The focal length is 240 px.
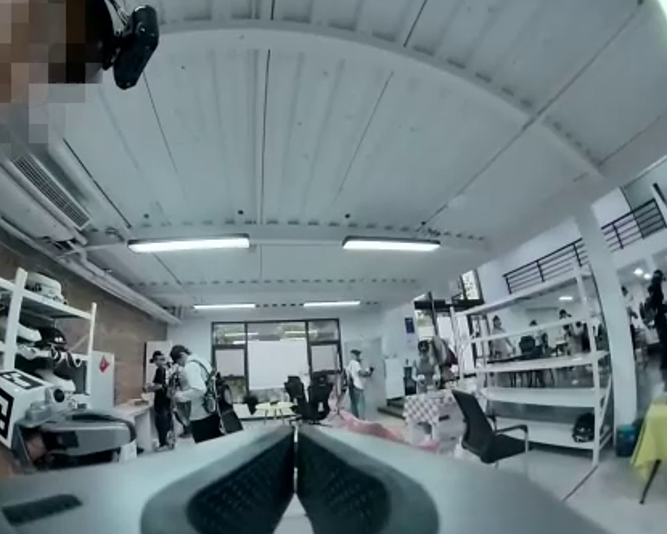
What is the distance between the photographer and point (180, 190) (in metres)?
1.809

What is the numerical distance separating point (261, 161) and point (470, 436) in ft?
9.138

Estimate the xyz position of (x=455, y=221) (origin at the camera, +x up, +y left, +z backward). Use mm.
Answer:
(572, -1461, -2853)

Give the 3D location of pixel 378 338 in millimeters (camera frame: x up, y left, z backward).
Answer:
(-1463, -961, -4907)

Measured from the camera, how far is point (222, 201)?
2.064 m

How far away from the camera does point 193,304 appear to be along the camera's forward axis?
393.8 centimetres

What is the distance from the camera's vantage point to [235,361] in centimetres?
407.4

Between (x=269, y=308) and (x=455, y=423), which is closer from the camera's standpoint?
(x=455, y=423)

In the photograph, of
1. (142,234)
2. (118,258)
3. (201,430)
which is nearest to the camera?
(201,430)

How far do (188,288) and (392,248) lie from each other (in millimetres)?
3354

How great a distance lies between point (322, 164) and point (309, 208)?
552 millimetres

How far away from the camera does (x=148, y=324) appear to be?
383.3 cm

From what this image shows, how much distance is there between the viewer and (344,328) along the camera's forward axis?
480.2cm

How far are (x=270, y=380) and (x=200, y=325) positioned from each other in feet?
5.722

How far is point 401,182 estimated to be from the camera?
216.9 cm

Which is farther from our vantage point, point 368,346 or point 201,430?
point 368,346

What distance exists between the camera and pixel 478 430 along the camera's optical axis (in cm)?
154.6

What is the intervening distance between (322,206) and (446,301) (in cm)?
508.5

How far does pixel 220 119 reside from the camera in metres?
1.356

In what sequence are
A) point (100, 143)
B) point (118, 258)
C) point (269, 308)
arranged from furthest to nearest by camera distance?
1. point (269, 308)
2. point (118, 258)
3. point (100, 143)

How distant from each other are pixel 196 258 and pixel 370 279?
2.987 metres

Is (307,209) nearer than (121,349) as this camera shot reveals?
Yes

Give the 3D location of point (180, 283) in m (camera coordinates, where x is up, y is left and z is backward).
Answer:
(-0.224, 2.618, -3.685)
